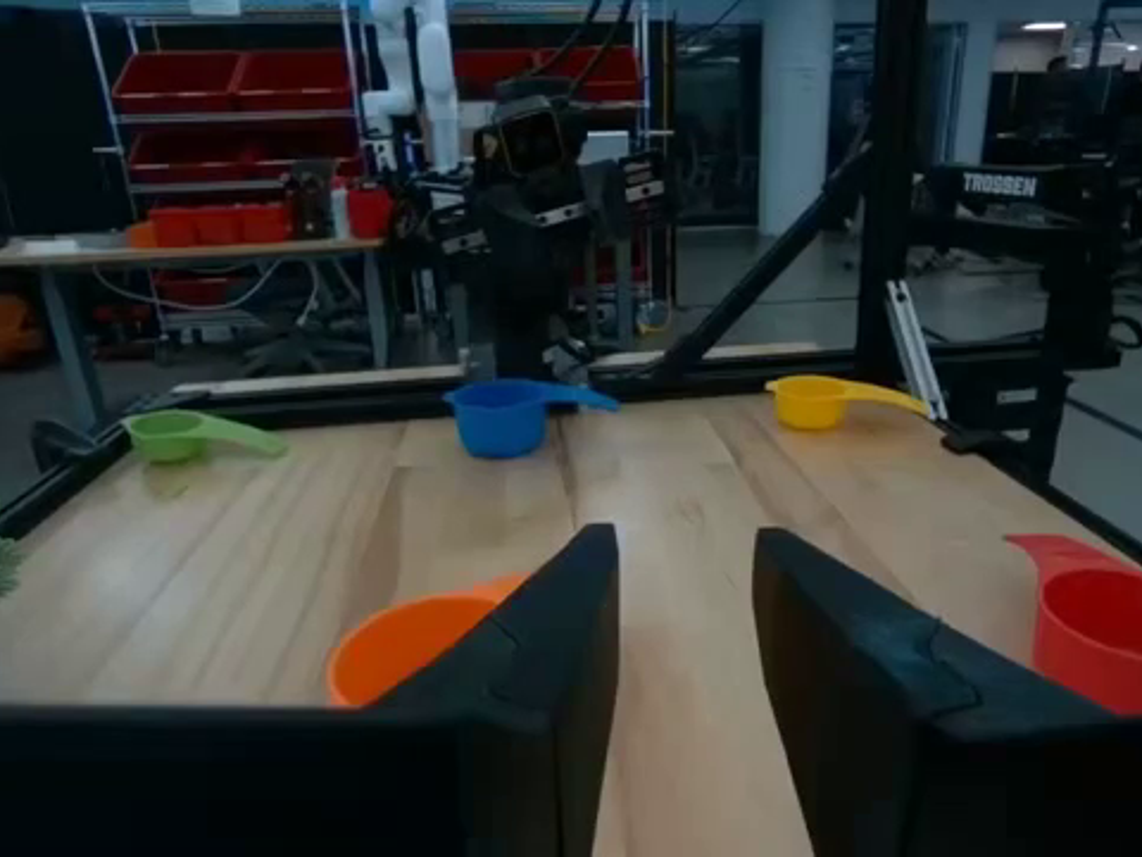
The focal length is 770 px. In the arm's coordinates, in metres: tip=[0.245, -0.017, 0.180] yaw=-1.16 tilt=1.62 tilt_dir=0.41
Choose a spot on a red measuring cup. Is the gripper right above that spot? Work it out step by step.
Red measuring cup: at (1109, 605)
Going straight down, the gripper lands: below the image
Offset right in the image ~ 0.217 m
Offset up in the image ~ 0.233 m
Image right, in the arm's axes = (cos(yaw), sin(yaw)) = (cos(-1.16), sin(-1.16)) = (0.399, -0.917)
Image up, in the arm's axes = (-sin(yaw), cos(yaw)) = (0.917, 0.399)
Move = offset right * image right + offset up * image up = 0.217 * (0.399, -0.917) + 0.233 * (0.917, 0.399) = (0.300, -0.106) m
New position = tip + move = (0.245, -0.017) + (0.300, -0.106) = (0.545, -0.123) m
Distance to move = sqrt(0.300**2 + (-0.106)**2) = 0.318 m
Lined up (within 0.02 m)? 0.318 >= 0.02, so no
